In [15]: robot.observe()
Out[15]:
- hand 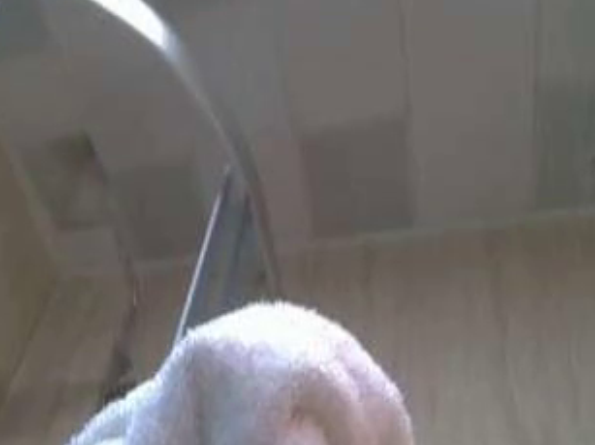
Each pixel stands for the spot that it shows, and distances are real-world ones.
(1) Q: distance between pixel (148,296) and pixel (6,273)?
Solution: 0.41 m
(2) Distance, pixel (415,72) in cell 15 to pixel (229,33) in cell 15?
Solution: 0.46 m
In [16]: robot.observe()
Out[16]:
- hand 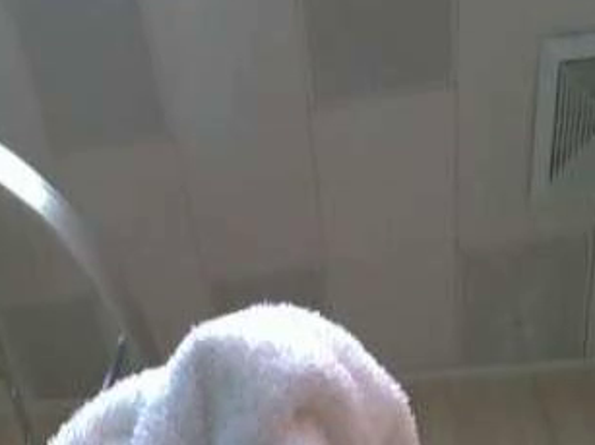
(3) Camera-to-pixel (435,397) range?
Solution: 1.57 m
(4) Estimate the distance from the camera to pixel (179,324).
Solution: 1.54 m
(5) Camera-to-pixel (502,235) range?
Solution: 1.46 m
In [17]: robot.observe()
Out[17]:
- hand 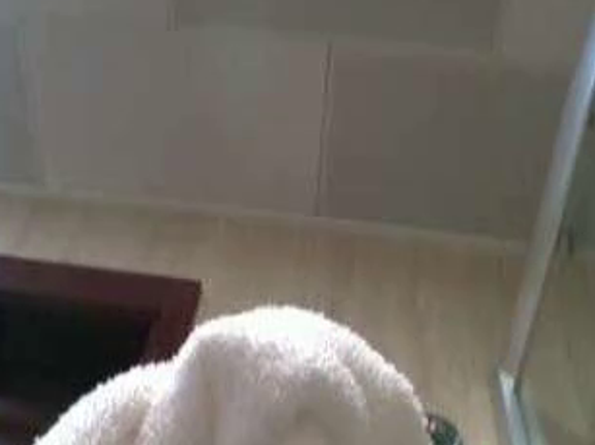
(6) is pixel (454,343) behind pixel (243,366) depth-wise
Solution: yes
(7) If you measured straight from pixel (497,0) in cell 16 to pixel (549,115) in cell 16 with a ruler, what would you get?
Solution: 0.21 m
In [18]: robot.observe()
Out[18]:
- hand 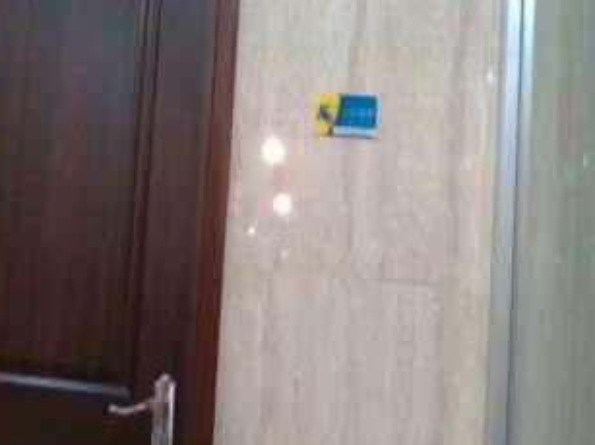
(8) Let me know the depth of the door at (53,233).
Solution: 1.28 m
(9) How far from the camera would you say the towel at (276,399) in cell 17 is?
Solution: 0.21 m
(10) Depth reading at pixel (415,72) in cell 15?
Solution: 1.61 m
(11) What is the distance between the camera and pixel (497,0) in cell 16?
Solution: 1.27 m
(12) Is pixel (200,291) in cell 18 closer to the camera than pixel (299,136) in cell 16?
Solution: yes
